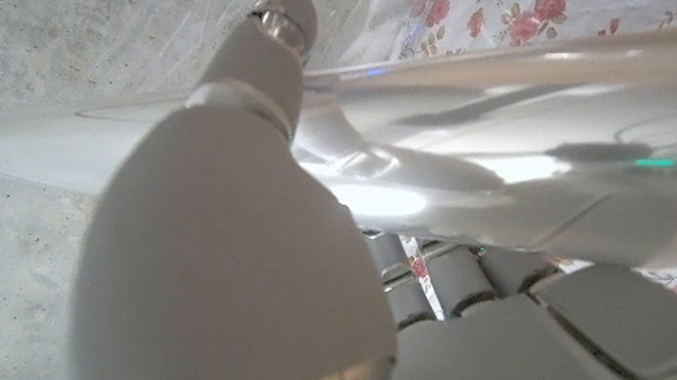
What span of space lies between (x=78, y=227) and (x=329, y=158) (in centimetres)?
93.4

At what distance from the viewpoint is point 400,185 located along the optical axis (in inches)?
3.89

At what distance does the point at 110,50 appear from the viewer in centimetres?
75.3

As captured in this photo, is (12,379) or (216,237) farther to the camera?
(12,379)

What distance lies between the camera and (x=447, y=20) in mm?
793

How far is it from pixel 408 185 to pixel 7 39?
0.846 meters

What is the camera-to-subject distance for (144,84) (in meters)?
0.802

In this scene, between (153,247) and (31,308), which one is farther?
(31,308)

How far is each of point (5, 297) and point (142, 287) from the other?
41.96 inches

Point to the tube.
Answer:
[581, 140]

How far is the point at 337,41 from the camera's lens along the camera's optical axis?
98.0 cm

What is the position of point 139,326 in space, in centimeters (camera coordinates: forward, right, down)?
(4.2, -2.3, 1.5)

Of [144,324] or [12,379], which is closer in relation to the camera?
[144,324]

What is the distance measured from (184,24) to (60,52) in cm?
22.2

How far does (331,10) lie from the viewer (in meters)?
0.951

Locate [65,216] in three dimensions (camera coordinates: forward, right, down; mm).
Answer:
(821, -589, 58)

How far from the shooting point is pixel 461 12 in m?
0.771

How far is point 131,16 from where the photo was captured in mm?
751
